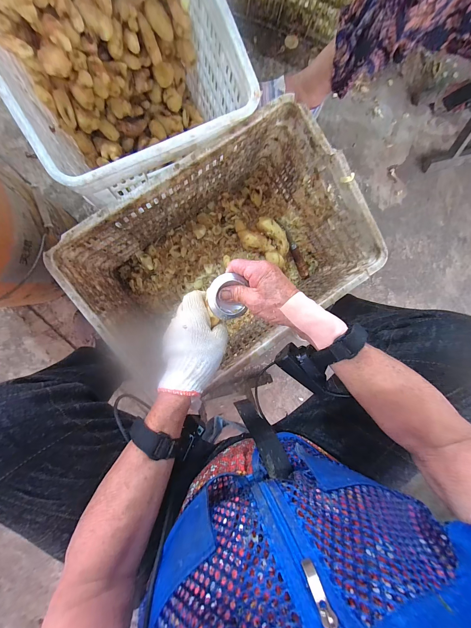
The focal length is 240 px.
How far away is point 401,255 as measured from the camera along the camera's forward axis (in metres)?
0.785

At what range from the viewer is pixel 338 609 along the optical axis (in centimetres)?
14.7

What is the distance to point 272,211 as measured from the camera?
64.5 cm

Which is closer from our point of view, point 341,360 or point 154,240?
point 341,360

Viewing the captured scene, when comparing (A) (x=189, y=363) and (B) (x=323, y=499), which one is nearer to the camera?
(B) (x=323, y=499)

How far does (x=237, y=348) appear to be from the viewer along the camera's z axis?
511 millimetres

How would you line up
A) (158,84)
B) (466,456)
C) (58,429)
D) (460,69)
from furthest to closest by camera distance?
(460,69) > (158,84) > (58,429) > (466,456)

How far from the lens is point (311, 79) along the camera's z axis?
0.573 meters

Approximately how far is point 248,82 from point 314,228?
318 millimetres

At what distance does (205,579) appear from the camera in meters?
0.191

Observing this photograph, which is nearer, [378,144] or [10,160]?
[10,160]

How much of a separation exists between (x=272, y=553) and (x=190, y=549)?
8.4cm

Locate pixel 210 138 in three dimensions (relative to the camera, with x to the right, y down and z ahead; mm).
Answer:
(-40, -290, 400)

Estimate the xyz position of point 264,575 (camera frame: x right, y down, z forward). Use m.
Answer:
(0.021, 0.189, 0.176)

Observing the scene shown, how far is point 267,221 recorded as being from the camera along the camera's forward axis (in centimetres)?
61.0

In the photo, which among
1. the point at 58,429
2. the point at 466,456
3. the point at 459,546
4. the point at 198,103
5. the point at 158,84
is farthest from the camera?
the point at 198,103

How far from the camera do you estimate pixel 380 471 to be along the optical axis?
32.5 cm

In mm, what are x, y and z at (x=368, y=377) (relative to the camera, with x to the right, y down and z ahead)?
(148, 71, 271)

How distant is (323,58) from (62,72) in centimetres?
54.3

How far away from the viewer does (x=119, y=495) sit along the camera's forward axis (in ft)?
0.822

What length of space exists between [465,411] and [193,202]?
0.585 metres

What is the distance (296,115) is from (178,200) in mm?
265

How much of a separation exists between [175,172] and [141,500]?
453 millimetres
